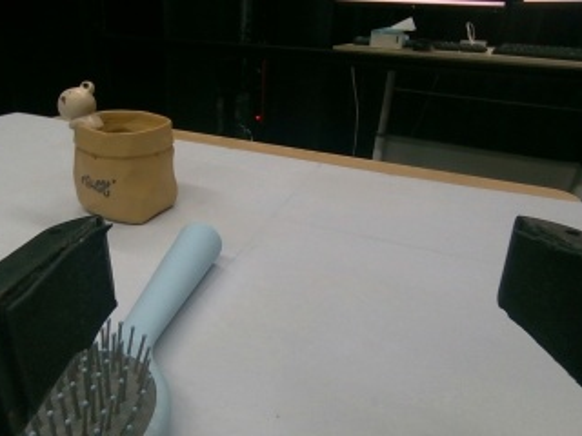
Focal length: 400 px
Q1. Camera-to-spot at pixel (115, 180) range?
A1. 29.2cm

Q2. Camera-to-brush @ (162, 300) range?
A2. 20.6cm

Q3. Camera-to-pot @ (124, 168) range?
A3. 28.9cm

Q4. Camera-to-spot at pixel (317, 364) range?
A4. 19.7cm

Q5. Camera-to-spot at pixel (222, 49) range?
A5. 119.2cm

